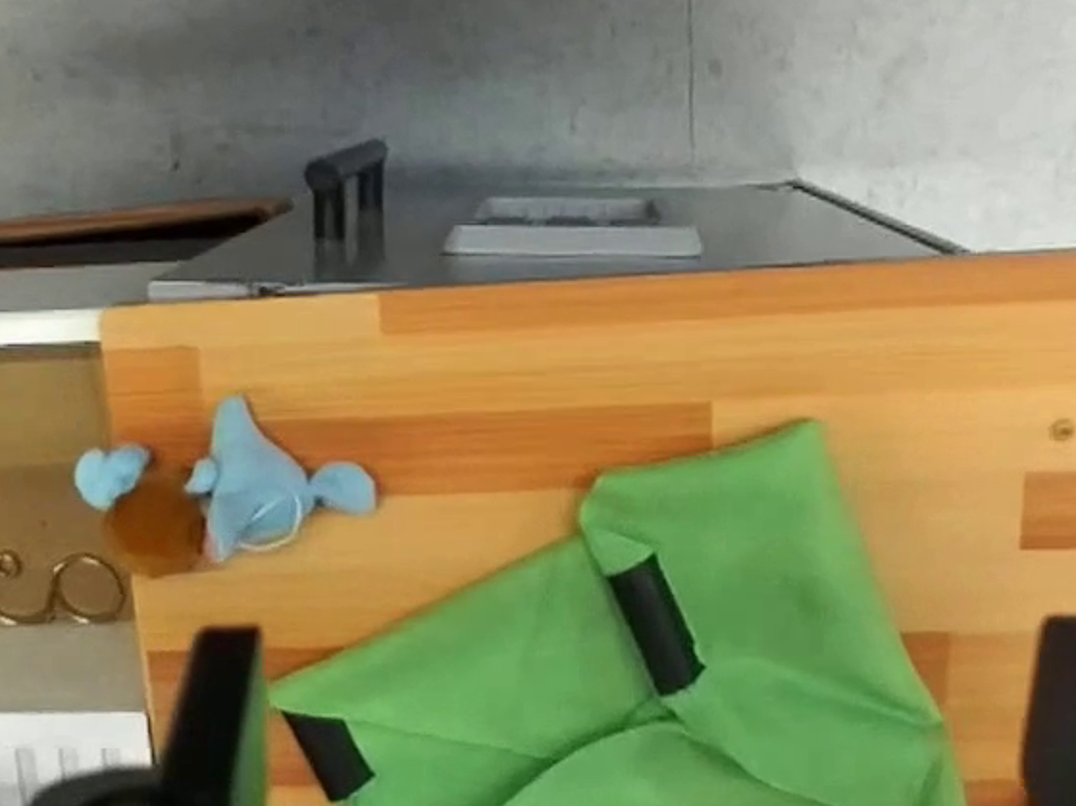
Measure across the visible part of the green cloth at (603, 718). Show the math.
Physical span ≈ 23.4 cm
Endpoints: (327, 793), (899, 639)
Apparent span = √((899 − 327)² + (793 − 639)²) = 592 px
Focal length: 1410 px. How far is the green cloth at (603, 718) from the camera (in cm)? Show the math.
Depth = focal length × physical span / apparent span = 1410 × 23.4 / 592 = 55.7 cm
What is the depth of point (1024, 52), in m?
1.035
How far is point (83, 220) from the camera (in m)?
1.024
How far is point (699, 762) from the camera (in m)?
0.541
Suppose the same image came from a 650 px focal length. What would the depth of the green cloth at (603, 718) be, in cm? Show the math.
Depth = focal length × physical span / apparent span = 650 × 23.4 / 592 = 25.7 cm
